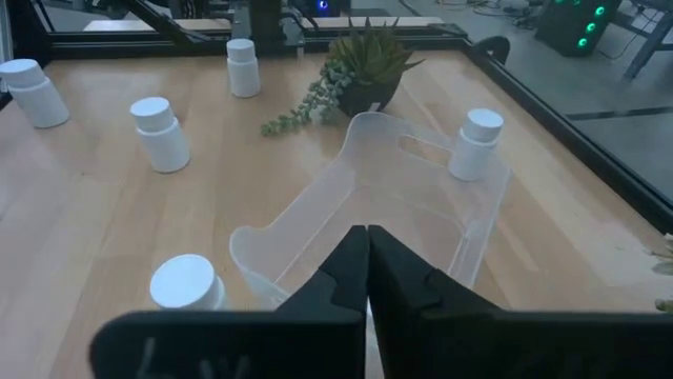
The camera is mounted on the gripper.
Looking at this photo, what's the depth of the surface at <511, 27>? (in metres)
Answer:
about 3.550 metres
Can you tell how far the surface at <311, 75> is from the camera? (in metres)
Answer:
about 0.549 metres
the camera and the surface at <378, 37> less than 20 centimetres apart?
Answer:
no
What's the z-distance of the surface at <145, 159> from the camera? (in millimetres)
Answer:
about 379 millimetres
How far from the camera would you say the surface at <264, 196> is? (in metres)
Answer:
about 0.347 metres
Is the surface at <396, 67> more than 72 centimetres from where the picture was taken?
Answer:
no
